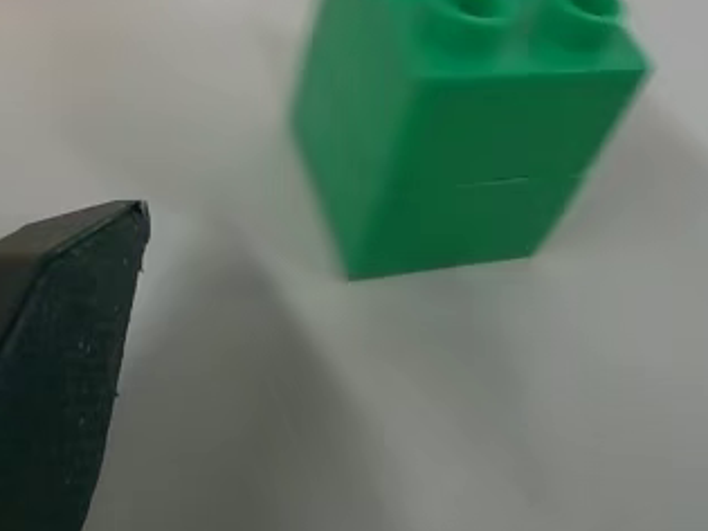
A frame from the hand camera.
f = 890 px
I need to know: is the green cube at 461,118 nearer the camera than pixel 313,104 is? Yes
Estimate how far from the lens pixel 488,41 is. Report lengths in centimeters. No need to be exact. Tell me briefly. The distance between the lens and pixel 488,41 is 10 cm.
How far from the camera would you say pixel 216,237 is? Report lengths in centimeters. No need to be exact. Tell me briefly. The distance from the camera to pixel 216,237 is 13 cm.
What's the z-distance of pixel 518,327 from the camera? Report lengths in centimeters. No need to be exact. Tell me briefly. Measured from the camera, pixel 518,327 is 13 cm away.
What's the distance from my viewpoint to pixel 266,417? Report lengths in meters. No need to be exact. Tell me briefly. Pixel 266,417 is at a depth of 0.11 m.
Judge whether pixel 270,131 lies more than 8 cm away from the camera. Yes
